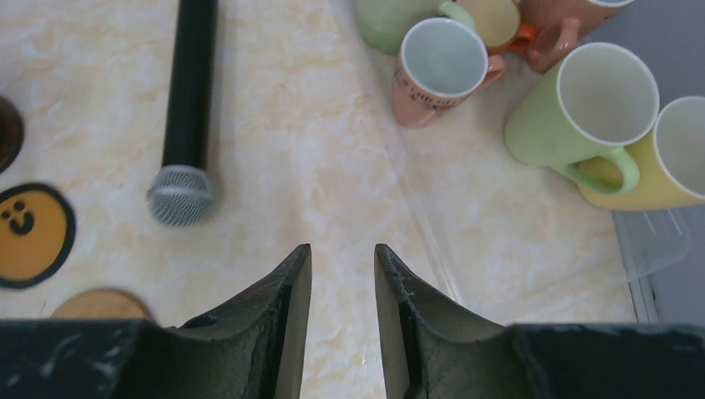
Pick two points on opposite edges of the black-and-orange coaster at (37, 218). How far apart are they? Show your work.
Real span: about 8.7 cm
Edge pixels: (37, 183), (37, 283)
Span in pixels = 283 - 183 = 100 px
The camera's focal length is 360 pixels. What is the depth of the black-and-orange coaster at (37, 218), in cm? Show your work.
Distance = focal length * real span / span in pixels = 360 * 8.7 / 100 = 31.3 cm
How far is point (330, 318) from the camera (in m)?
0.318
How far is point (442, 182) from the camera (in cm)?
35.0
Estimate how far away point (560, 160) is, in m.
0.309
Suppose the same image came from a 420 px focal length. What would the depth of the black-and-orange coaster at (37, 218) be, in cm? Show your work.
Distance = focal length * real span / span in pixels = 420 * 8.7 / 100 = 36.5 cm
